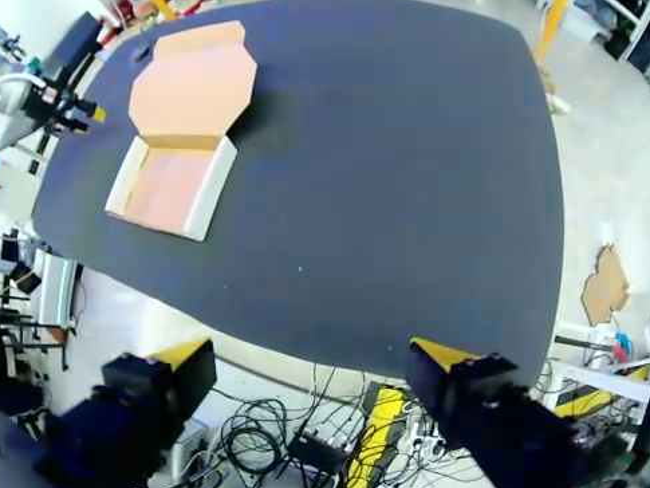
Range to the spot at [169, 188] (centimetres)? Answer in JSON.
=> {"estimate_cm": 38.4}
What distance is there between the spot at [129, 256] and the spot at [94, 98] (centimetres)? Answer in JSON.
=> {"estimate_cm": 57.3}
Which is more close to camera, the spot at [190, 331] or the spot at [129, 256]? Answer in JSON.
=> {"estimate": "spot at [129, 256]"}
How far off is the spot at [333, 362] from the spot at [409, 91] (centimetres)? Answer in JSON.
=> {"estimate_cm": 38.4}
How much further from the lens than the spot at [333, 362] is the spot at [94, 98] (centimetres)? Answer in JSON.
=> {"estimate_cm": 21.4}
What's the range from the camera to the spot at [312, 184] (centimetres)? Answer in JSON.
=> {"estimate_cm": 35.1}
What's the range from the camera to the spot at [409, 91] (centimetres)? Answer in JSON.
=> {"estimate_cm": 36.2}
